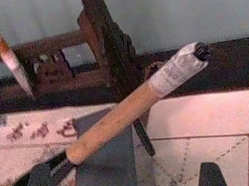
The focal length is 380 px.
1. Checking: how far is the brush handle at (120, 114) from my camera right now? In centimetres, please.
The camera is separated from the brush handle at (120, 114) by 21.9 centimetres.
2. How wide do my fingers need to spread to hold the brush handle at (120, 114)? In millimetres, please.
Measured across, the brush handle at (120, 114) comes to 14 millimetres.
